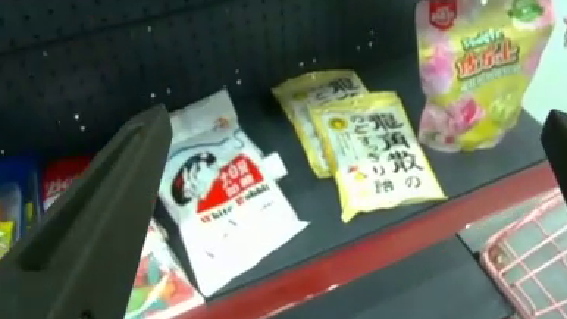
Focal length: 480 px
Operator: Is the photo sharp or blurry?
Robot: The photo is somewhat blurry, and small print on the packages is hard to read.
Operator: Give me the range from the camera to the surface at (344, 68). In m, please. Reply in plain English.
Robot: The z-distance from the camera to the surface at (344, 68) is 0.745 m.
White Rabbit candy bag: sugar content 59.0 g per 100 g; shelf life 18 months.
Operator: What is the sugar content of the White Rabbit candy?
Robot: The sugar content of the White Rabbit candy is 59.0 g per 100 g.
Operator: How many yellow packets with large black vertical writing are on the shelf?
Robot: Two
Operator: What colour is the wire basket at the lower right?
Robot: Pink
